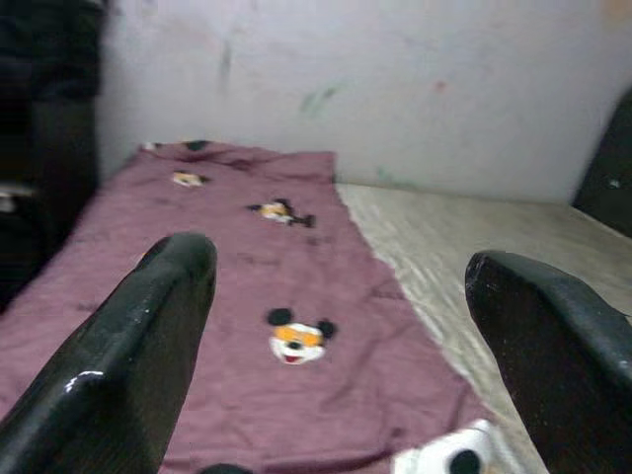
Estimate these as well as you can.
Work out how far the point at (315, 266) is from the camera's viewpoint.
Estimated at 890 mm.
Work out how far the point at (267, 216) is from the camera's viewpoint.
Estimated at 1068 mm.
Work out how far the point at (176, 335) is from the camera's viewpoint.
Estimated at 75 mm.
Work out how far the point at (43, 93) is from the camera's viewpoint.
Estimated at 907 mm.
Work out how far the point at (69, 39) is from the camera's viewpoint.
Estimated at 908 mm.
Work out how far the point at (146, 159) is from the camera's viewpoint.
Estimated at 1265 mm.
